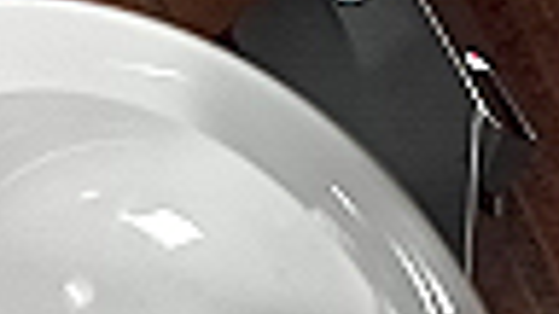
**Question:** Report the depth value at the point at <78, 247>.
**Answer:** 185 mm

**Question:** What is the distance between the camera and the point at <451, 14>?
**Answer:** 563 mm

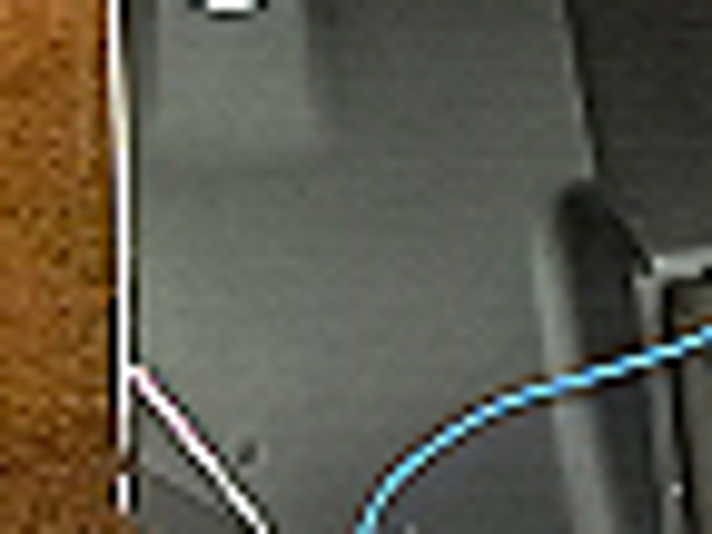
**Question:** Report the depth value at the point at <34, 479>.
**Answer:** 700 mm

**Question:** What is the distance between the camera and the point at <252, 331>?
**Answer:** 413 mm

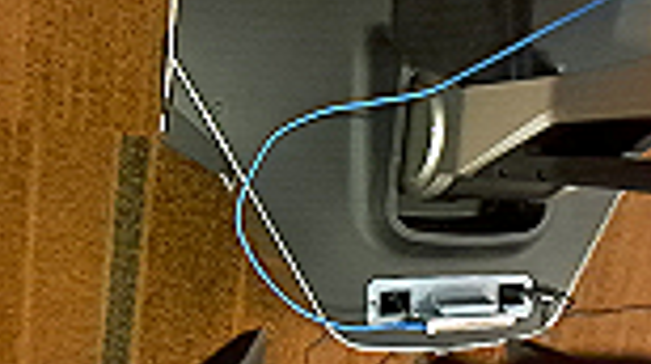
**Question:** Report the depth value at the point at <340, 162>.
**Answer:** 388 mm

**Question:** What is the distance between the camera and the point at <589, 302>?
**Answer:** 975 mm

